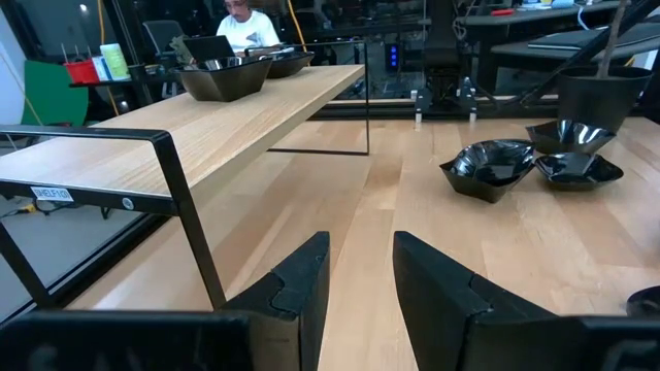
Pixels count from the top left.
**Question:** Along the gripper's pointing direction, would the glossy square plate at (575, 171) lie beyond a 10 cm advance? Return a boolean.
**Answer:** True

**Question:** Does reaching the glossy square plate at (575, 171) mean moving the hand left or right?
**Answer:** right

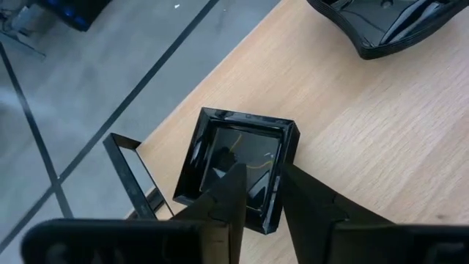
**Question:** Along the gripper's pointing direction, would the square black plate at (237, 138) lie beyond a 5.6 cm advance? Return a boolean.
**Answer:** False

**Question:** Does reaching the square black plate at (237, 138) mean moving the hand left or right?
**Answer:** left

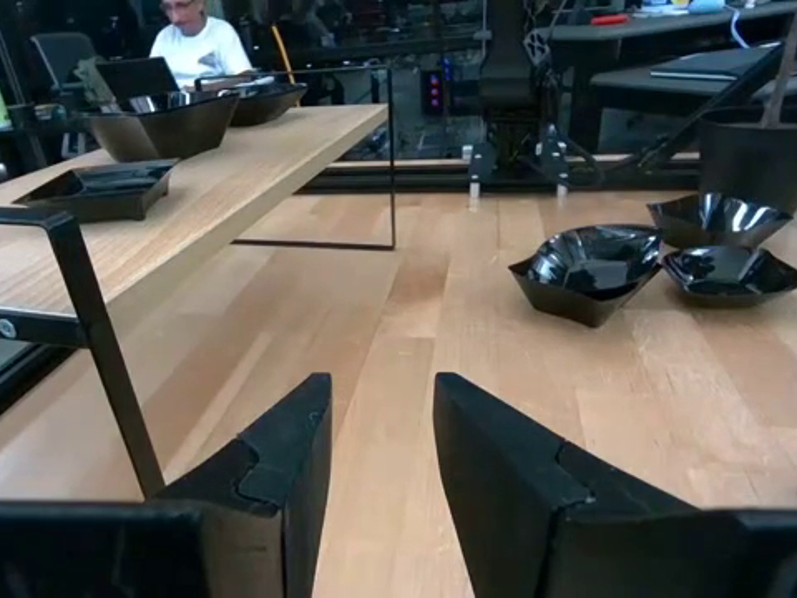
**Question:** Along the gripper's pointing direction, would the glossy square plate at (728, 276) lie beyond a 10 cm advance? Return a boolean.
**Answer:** True

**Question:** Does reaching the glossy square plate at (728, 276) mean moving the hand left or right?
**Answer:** right

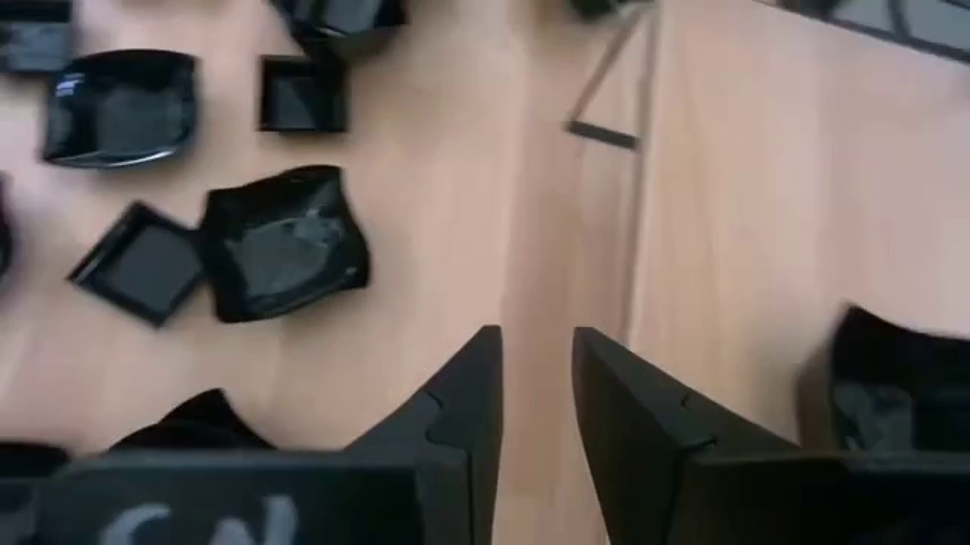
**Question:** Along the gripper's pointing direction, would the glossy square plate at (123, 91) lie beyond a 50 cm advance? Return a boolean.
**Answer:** False

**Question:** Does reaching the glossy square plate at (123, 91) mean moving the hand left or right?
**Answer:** left

